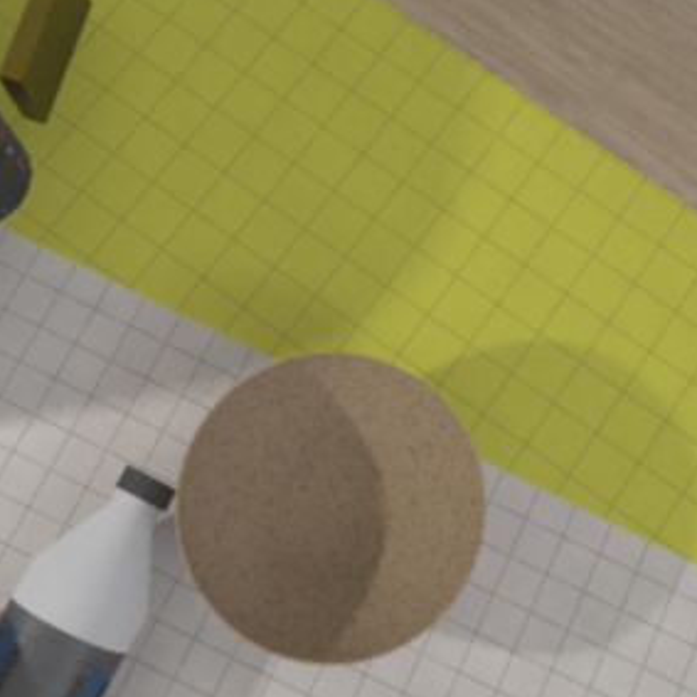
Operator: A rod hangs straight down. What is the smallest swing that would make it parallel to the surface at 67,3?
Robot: 1 degree
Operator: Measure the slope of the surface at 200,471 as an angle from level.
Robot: 64 degrees
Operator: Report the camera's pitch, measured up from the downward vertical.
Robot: 12 degrees
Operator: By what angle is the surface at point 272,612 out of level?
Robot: 55 degrees
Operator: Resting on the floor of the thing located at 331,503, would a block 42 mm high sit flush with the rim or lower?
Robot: Yes
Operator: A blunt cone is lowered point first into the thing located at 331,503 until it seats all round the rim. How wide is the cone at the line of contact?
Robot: 154 mm
